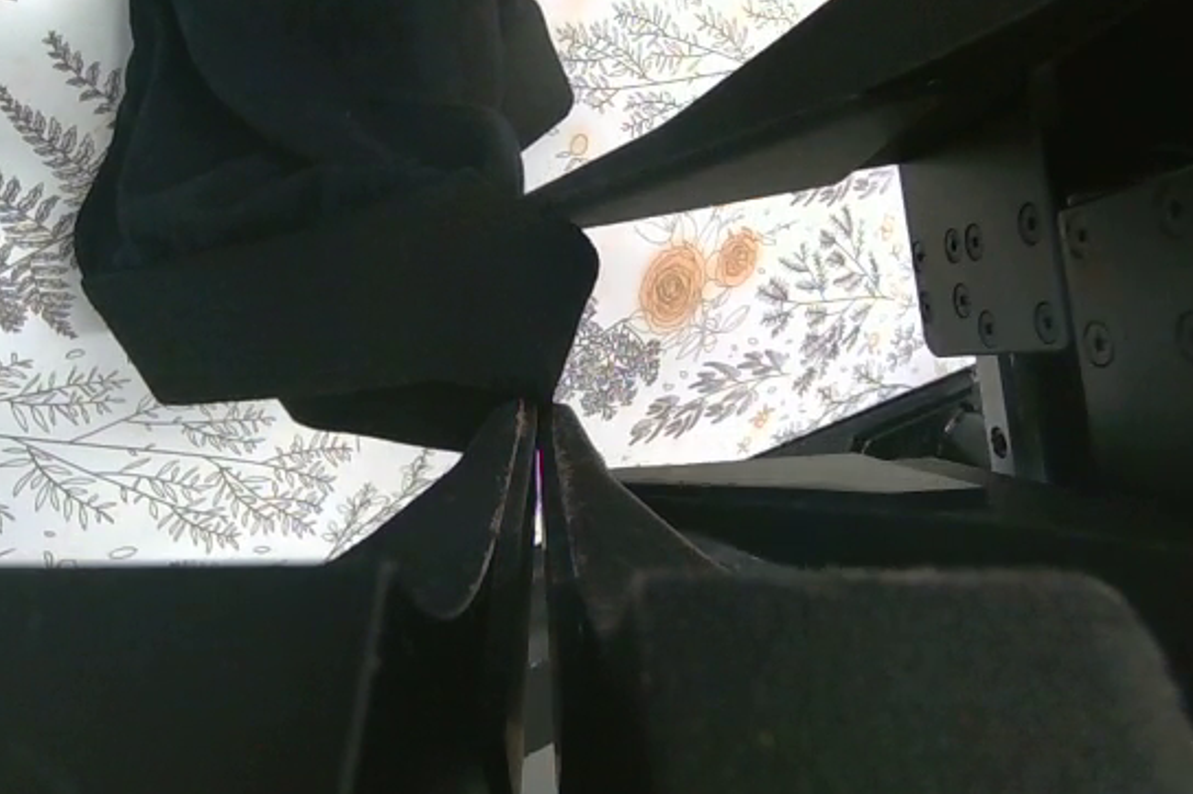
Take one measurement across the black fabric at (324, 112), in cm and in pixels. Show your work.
True span: about 14.7 cm
Opposite edges: (119, 112), (564, 112)
Apparent span = 564 - 119 = 445 px
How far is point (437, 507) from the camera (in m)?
0.094
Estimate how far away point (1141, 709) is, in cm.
3.0
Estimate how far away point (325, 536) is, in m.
0.325
